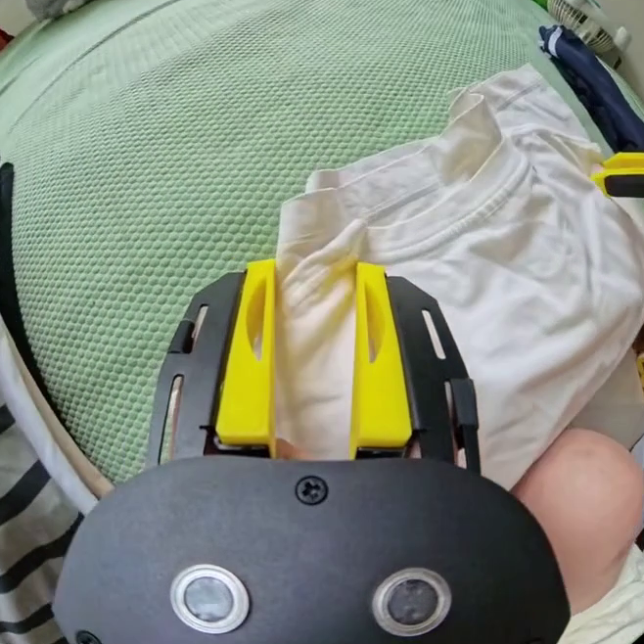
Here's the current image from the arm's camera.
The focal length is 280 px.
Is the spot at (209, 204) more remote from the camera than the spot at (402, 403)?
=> yep
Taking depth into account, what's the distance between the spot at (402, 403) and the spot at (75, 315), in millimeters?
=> 191
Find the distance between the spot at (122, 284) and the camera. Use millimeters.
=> 139
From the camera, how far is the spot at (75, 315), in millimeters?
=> 134
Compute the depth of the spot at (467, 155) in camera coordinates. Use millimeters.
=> 148
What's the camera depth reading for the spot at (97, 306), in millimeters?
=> 136
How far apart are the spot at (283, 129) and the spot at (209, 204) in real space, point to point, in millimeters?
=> 72
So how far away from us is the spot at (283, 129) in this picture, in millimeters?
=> 154
